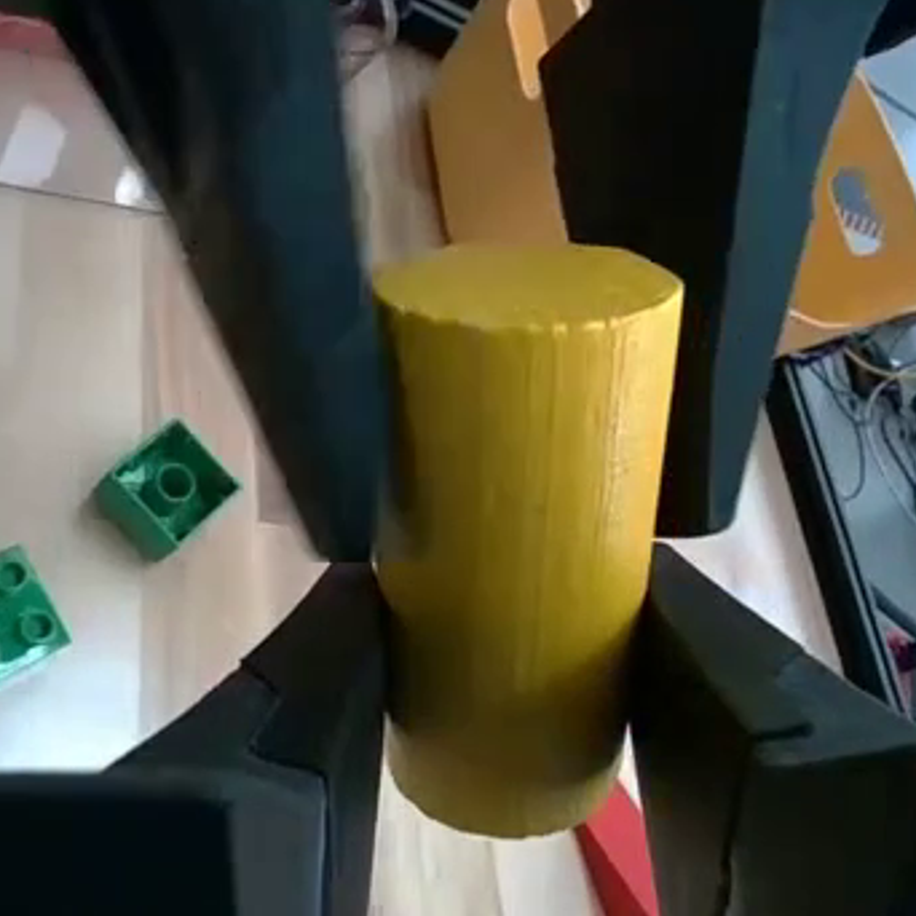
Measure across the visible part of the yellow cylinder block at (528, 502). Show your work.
Actual span ≈ 6.3 cm
Opposite edges: (528, 247), (528, 834)
Apparent span = 834 - 247 = 587 px
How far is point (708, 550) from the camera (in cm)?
46.2
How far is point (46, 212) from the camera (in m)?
0.314
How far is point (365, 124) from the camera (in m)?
0.439
